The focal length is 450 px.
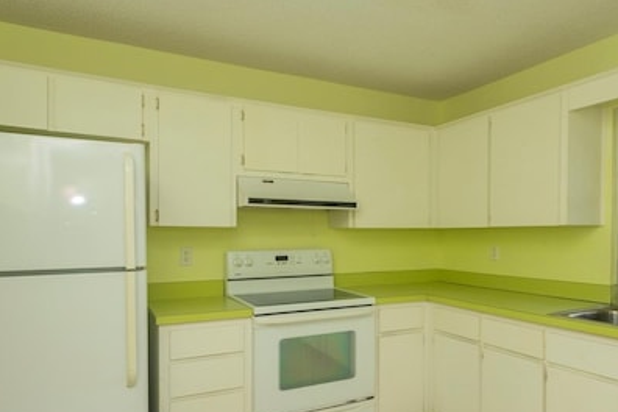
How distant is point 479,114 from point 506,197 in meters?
0.63

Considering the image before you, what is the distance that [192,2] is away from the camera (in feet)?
7.76

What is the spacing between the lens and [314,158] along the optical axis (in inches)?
120

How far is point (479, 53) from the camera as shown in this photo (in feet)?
9.37

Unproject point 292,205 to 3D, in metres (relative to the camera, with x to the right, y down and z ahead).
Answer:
(-0.09, 0.00, 2.86)

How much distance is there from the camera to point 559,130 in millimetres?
2505

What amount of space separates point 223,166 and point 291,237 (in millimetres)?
763

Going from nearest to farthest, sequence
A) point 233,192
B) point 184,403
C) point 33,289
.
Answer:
point 33,289 → point 184,403 → point 233,192

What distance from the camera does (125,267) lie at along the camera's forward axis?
6.47 ft

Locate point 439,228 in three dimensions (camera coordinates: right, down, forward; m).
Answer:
(1.11, 0.20, 3.67)

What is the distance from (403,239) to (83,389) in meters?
2.54

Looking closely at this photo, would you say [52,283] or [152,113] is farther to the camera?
[152,113]

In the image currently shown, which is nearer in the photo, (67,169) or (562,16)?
(67,169)

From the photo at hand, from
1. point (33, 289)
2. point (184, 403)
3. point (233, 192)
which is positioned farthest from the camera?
point (233, 192)

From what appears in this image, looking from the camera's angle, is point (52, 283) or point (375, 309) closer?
point (52, 283)

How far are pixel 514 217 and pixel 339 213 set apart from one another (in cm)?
120

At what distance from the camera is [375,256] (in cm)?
355

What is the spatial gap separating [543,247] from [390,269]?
1192 mm

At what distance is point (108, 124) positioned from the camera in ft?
8.34

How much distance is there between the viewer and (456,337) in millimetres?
2689

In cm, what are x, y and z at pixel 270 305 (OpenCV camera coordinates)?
(-21, 57, 253)

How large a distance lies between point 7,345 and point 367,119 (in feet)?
7.99

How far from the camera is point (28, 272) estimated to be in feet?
6.00
